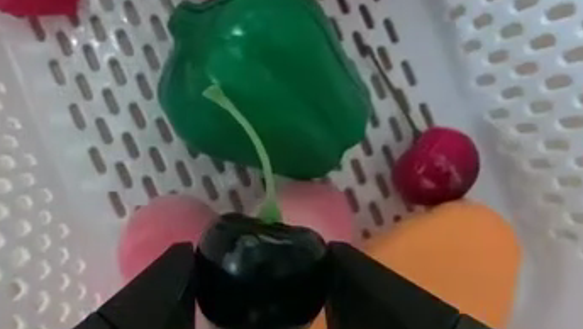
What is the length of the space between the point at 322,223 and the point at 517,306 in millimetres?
79

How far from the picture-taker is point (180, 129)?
0.14m

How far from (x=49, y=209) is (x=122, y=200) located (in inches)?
0.88

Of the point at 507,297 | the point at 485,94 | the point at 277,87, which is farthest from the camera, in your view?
the point at 485,94

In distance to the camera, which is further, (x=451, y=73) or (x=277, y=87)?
(x=451, y=73)

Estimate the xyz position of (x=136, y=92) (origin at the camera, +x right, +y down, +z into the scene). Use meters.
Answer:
(-0.047, -0.022, 0.161)

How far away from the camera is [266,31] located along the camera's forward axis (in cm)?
12.7

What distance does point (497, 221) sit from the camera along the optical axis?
155 mm

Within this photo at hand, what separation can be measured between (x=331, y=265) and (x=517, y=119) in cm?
9.4

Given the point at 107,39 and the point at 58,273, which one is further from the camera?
the point at 107,39

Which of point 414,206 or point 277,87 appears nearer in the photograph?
point 277,87

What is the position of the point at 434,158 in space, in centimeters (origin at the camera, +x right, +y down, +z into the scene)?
(4.0, -0.2, 16.4)

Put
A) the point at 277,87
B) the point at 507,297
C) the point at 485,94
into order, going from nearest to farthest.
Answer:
the point at 277,87 → the point at 507,297 → the point at 485,94

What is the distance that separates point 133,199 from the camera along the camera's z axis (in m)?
0.16

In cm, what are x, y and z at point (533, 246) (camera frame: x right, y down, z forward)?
(7.4, 2.6, 18.2)

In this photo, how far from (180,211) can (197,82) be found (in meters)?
0.04

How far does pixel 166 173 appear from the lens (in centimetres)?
16.2

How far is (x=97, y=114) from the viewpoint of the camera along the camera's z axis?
15.8 cm

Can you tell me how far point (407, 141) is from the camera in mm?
179

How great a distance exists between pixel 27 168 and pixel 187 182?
46 mm

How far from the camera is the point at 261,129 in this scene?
133mm

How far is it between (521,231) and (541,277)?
0.050 feet

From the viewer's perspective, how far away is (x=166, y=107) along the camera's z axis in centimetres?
14.0
